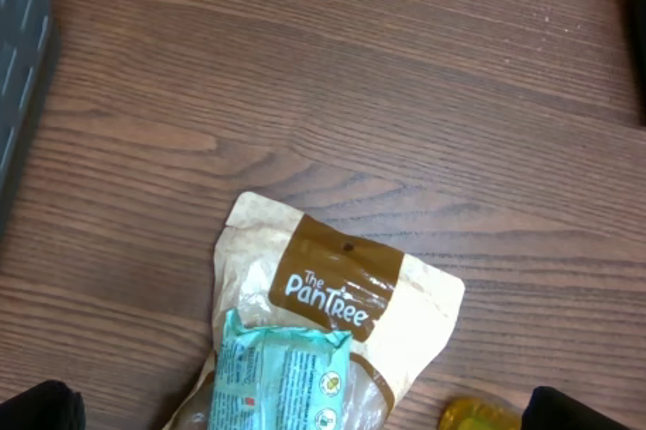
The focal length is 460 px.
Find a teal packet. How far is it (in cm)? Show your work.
Position in the image: (275, 419)
Edges: (212, 404), (342, 420)
Apparent span = √((342 - 212)² + (420 - 404)²) = 131 px
Physical span ≈ 7.1 cm
Depth = focal length × physical span / apparent span = 460 × 7.1 / 131 = 24.9 cm
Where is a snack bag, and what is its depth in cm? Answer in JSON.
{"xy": [303, 275], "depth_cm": 27.1}
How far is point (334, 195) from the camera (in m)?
0.312
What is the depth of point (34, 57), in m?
0.259
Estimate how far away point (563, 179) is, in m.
0.323
